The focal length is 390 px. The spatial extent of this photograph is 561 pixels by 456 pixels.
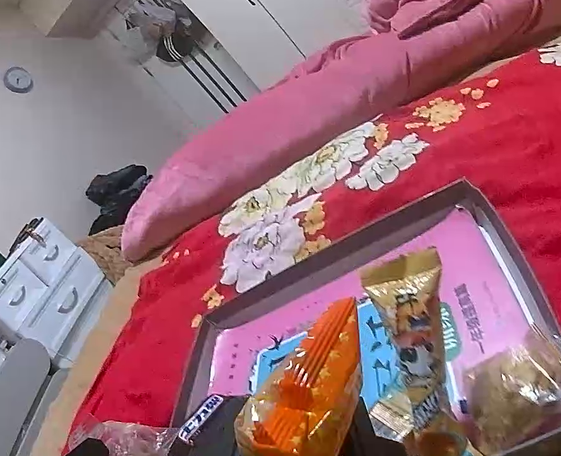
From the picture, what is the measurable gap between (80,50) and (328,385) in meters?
3.61

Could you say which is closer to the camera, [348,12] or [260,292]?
[260,292]

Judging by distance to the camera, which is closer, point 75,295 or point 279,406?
point 279,406

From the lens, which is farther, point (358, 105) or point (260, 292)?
point (358, 105)

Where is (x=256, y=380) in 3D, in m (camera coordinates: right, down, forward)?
(-0.023, 0.134, 0.324)

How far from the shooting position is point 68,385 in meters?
0.68

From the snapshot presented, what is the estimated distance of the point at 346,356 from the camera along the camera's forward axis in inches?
3.57

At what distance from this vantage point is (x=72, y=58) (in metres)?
2.67

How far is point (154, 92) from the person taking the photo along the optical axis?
330.6cm

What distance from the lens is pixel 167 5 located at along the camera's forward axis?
284.0cm

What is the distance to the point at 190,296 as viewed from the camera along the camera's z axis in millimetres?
542

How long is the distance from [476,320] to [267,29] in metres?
2.64

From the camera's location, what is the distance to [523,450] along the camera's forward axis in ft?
0.40

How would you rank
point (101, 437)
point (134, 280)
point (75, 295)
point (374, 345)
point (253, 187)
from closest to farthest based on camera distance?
1. point (101, 437)
2. point (374, 345)
3. point (253, 187)
4. point (134, 280)
5. point (75, 295)

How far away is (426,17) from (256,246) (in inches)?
20.34

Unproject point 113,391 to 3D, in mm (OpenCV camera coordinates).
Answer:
(-243, 222, 480)

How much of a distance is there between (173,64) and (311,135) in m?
3.04

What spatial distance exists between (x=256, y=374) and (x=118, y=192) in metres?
2.19

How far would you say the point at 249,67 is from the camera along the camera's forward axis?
8.534ft

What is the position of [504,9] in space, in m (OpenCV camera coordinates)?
(0.386, -0.423, 0.536)

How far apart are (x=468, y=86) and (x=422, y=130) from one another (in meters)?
0.12

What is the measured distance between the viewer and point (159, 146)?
3.07 metres

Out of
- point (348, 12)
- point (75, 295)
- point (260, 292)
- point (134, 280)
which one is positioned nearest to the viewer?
point (260, 292)
